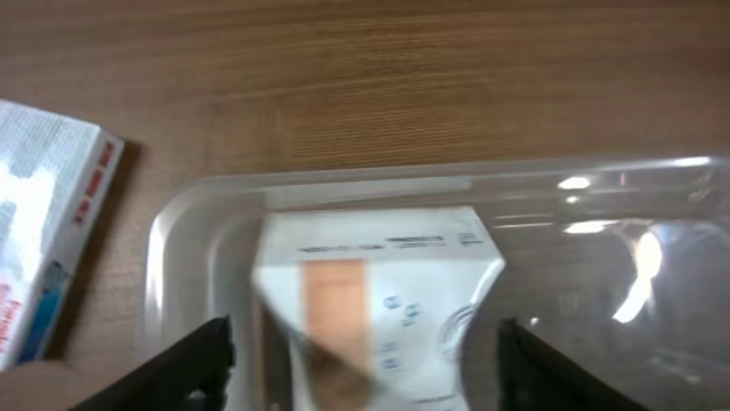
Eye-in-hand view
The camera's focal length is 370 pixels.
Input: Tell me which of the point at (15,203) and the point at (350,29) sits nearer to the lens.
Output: The point at (15,203)
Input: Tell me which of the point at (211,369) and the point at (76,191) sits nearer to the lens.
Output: The point at (211,369)
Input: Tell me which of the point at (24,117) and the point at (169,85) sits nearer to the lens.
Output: The point at (24,117)
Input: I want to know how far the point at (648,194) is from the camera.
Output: 23.1 cm
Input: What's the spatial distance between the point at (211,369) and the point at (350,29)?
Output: 21.6 cm
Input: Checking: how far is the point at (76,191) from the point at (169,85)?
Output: 8.0 cm
